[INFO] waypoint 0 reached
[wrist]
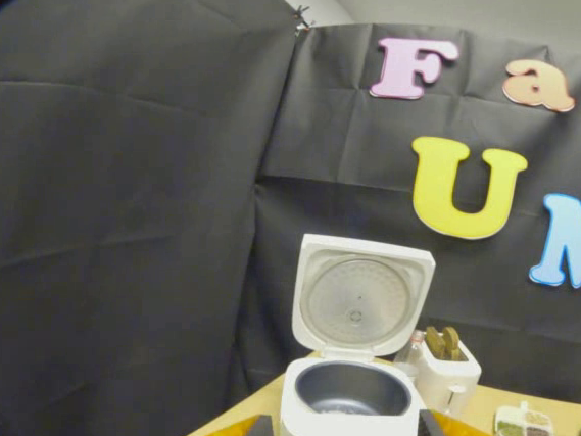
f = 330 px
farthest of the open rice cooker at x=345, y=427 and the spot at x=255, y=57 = the spot at x=255, y=57
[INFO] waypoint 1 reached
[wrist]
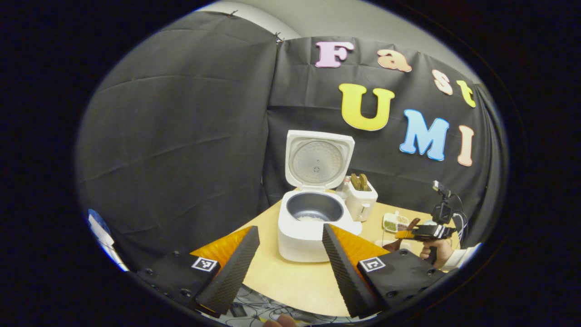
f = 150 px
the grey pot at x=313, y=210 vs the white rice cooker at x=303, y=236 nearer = the white rice cooker
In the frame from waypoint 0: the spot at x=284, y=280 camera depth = 115 cm
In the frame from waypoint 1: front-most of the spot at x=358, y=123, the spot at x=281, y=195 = the spot at x=358, y=123
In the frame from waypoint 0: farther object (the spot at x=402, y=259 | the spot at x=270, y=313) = the spot at x=270, y=313
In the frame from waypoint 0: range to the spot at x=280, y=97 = 127 cm
